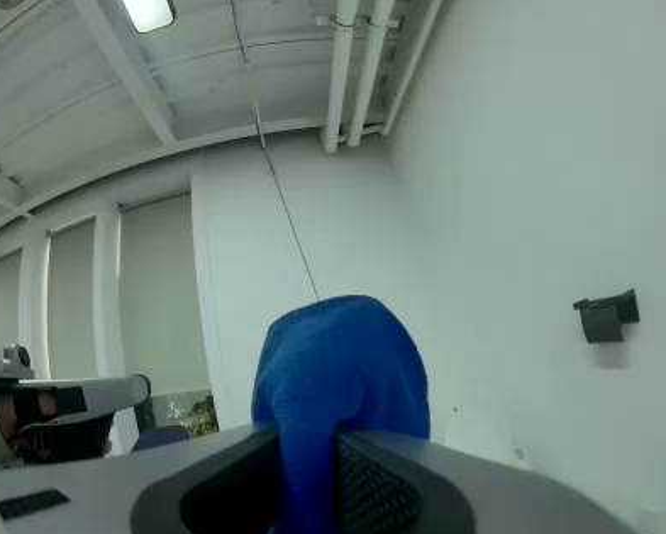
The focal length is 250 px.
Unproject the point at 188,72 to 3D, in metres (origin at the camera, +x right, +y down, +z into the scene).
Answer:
(-0.878, -1.284, 1.308)

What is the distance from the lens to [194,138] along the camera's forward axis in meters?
1.59

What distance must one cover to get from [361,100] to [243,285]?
54.99 inches

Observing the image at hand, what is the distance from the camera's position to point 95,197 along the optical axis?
1600 millimetres

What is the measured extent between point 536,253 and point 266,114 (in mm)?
1821

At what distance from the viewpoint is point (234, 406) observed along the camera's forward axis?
53.84 inches

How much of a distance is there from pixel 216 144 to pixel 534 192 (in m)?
2.06

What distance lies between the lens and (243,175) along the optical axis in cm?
179.0

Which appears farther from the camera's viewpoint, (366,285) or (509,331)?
(366,285)

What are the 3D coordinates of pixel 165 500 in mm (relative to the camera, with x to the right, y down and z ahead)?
(-38, 54, 37)

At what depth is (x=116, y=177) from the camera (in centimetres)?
165.9

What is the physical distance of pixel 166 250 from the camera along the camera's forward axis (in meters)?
1.75

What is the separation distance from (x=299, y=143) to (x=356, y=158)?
1.506 feet

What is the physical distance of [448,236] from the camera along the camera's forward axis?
1473 millimetres

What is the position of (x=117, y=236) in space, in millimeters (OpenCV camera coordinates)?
(-1774, -303, 1719)

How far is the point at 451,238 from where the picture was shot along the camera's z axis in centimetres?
144.2

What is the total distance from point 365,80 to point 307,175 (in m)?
0.74

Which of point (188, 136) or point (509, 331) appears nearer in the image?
point (509, 331)

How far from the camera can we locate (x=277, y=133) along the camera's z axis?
192.5 centimetres

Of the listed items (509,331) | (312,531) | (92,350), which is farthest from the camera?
(92,350)

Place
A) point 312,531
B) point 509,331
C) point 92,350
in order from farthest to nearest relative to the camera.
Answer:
1. point 92,350
2. point 509,331
3. point 312,531

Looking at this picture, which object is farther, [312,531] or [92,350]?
[92,350]

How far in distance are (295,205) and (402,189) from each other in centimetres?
80.6
